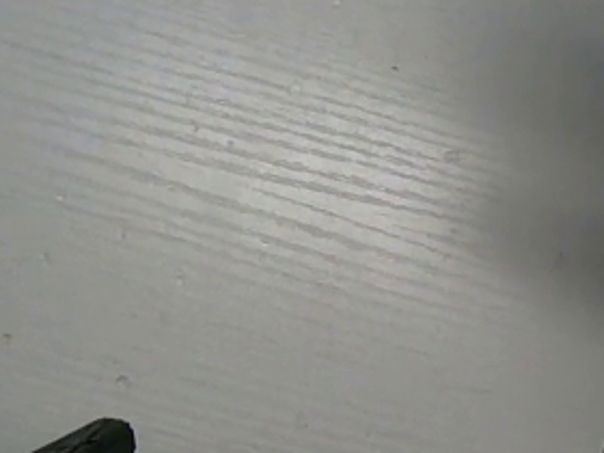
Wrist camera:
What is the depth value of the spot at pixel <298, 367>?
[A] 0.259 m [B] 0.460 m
[A]
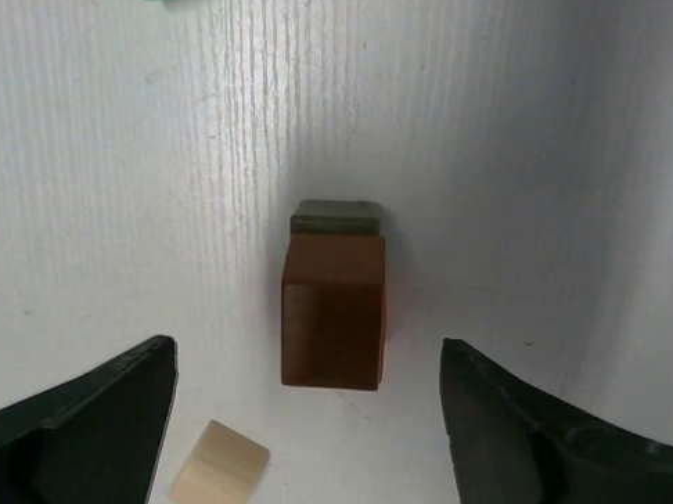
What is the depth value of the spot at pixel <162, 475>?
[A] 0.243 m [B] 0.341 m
[A]
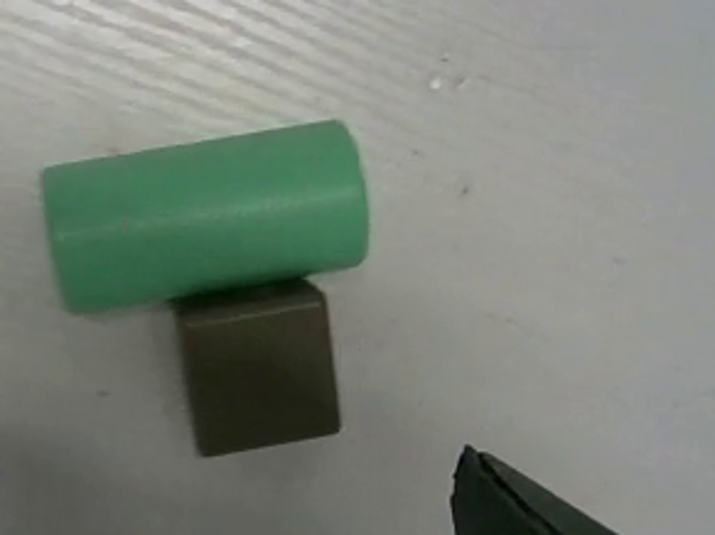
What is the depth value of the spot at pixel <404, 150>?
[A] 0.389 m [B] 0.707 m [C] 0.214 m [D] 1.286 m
[C]
